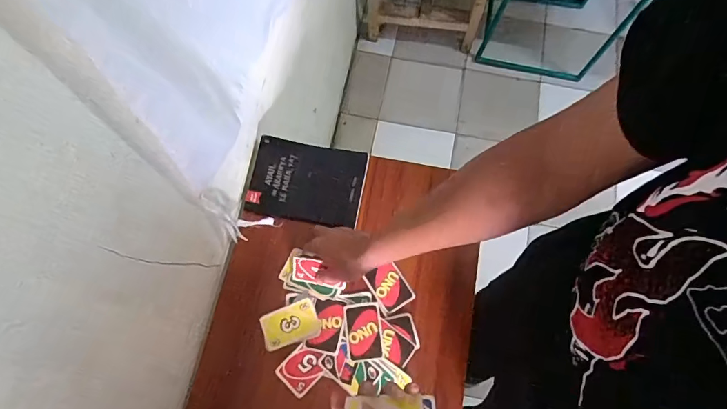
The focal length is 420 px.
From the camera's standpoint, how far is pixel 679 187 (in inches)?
9.98

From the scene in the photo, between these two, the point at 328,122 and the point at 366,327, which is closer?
the point at 366,327

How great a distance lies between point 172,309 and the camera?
1.835ft

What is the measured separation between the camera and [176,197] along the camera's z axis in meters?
0.504

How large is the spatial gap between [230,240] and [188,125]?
0.246 meters

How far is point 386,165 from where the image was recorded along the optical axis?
73.2cm

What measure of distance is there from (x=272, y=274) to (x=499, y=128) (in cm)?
127.3

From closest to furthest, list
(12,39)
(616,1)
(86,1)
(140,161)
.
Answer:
(12,39) → (86,1) → (140,161) → (616,1)

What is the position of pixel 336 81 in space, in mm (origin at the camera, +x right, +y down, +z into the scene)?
(-98, -443, 1526)

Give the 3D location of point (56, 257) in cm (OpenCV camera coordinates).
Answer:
(-24.4, 4.2, 33.5)

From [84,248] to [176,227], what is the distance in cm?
15.9

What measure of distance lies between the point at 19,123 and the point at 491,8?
198.6 cm

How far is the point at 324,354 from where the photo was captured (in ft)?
2.095

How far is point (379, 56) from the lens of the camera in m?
1.675

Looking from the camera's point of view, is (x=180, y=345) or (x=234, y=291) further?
(x=234, y=291)

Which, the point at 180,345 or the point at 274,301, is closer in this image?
the point at 180,345

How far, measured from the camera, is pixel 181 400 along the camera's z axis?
0.588 m

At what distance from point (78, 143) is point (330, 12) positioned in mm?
1233

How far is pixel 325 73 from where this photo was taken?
1.491 m

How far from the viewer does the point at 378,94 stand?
1645mm

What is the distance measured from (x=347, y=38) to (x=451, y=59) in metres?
0.461

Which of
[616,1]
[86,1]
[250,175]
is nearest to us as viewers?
[86,1]

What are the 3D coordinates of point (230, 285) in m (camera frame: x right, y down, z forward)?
(-0.238, 0.144, 0.754)
